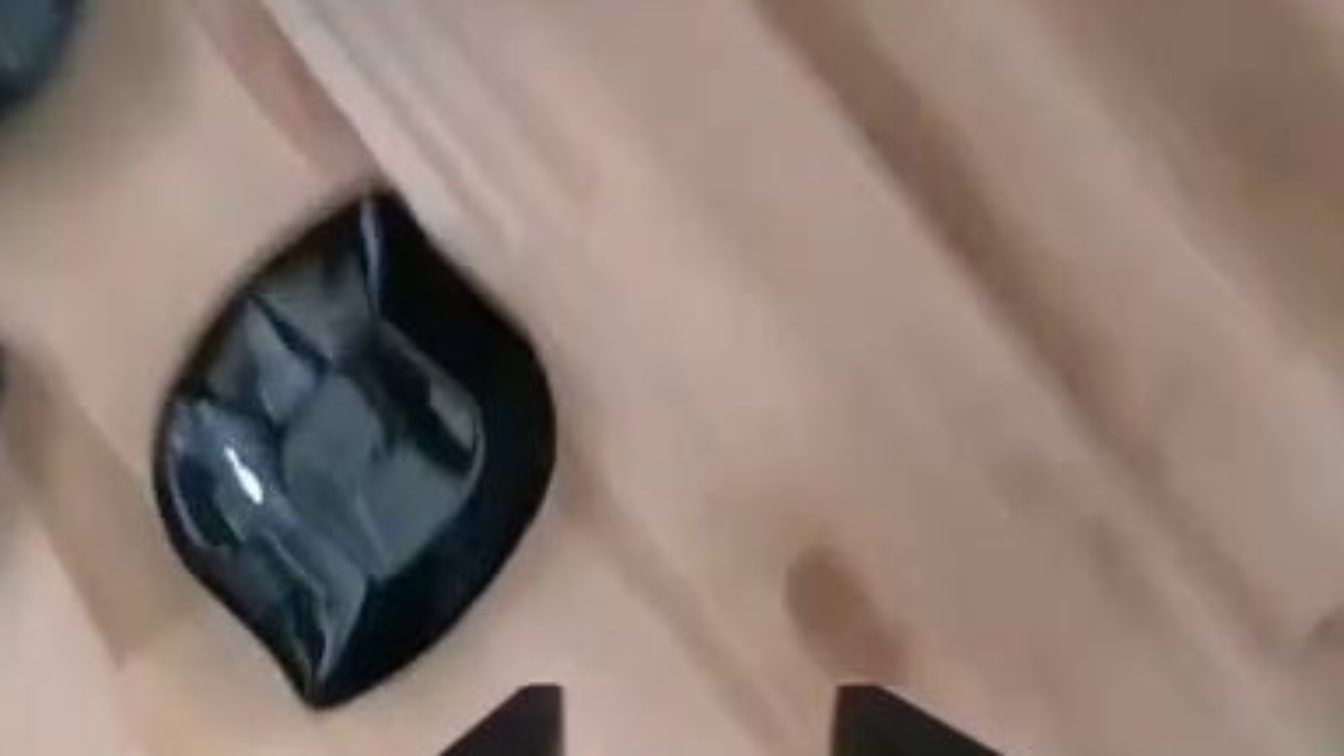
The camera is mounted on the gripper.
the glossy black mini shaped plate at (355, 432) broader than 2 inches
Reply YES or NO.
YES

